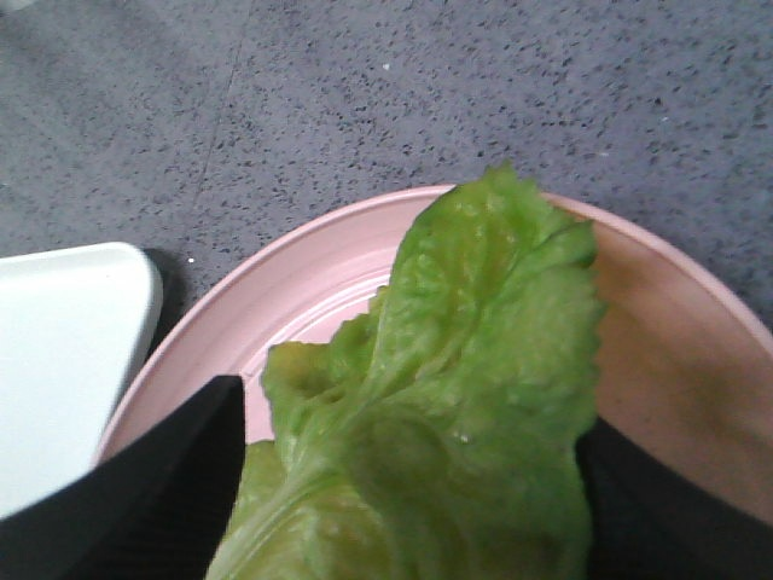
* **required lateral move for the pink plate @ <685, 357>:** right
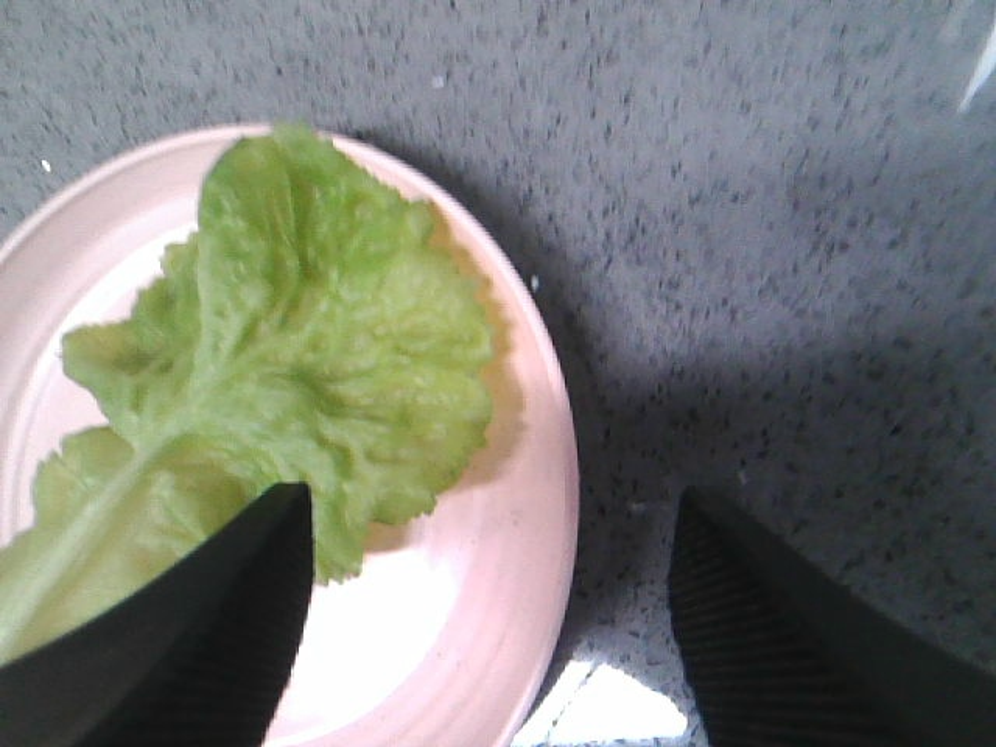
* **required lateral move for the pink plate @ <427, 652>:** left
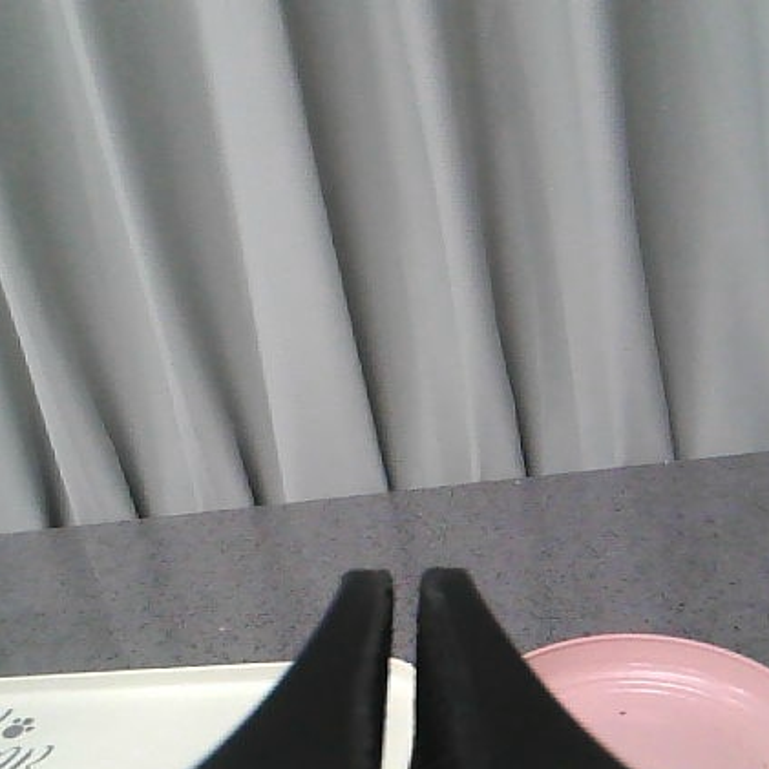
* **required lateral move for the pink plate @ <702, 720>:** right
